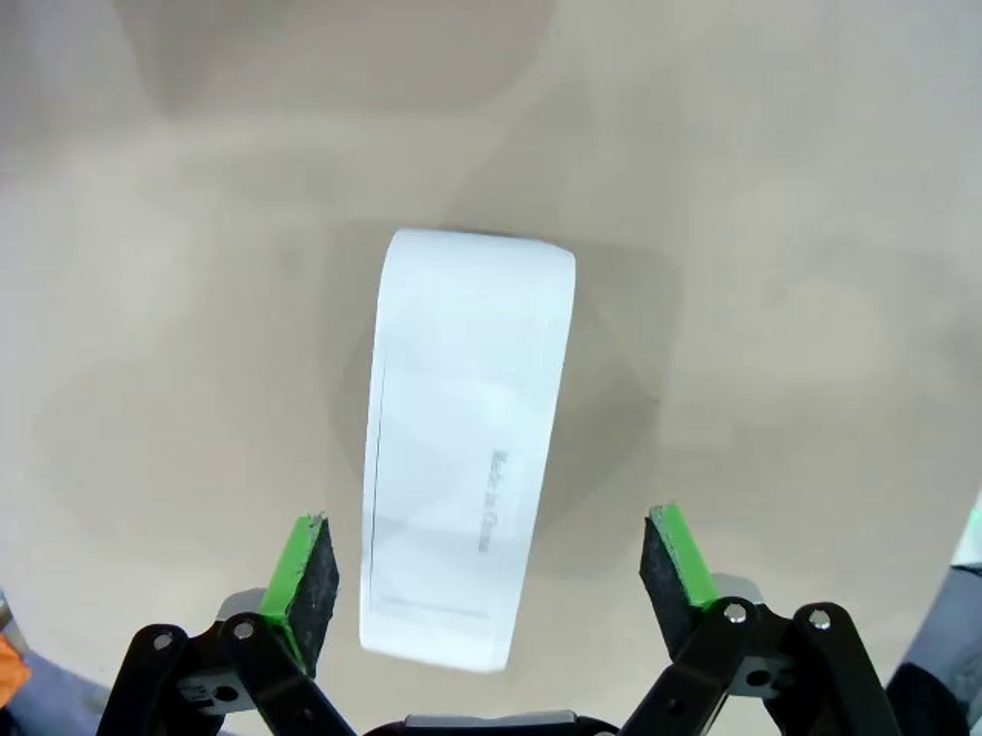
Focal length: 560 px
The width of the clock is 45 mm.
